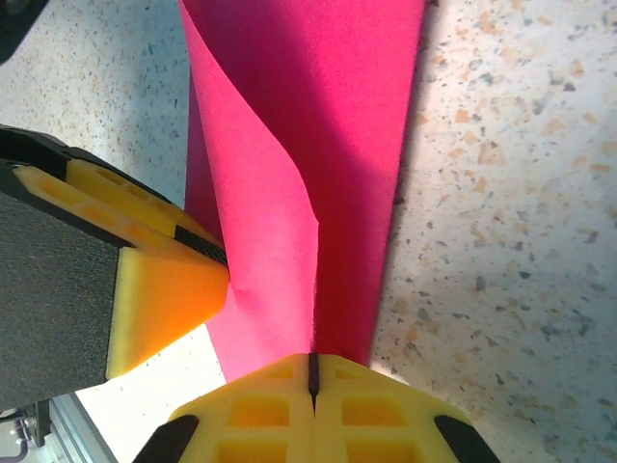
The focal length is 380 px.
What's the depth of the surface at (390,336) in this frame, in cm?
9.7 cm.
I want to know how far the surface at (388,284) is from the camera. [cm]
9.6 cm.
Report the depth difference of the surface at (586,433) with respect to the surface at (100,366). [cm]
-2.1 cm.
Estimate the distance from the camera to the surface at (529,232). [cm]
7.3 cm.
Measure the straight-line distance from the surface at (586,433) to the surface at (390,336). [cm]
4.3 cm.
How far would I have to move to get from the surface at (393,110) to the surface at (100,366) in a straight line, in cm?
9.3 cm.
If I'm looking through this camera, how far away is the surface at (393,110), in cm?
8.6 cm.
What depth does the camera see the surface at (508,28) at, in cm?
7.1 cm.
